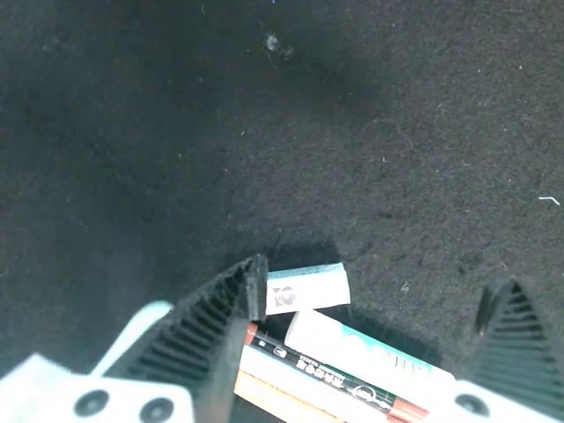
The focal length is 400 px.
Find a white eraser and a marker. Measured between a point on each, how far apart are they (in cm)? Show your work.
White eraser: at (314, 286), depth ≈ 18.8 cm
Marker: at (373, 396), depth ≈ 19.3 cm
Difference across the image ≈ 6.1 cm
Depth difference = 19.3 - 18.8 = 0.5 cm
Straight-line distance = sqrt(difference across the image^2 + depth difference^2) = sqrt(6.1^2 + 0.5^2) = 6.1 cm
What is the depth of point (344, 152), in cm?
19.3
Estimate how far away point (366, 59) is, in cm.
18.9
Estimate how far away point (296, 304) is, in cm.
18.8
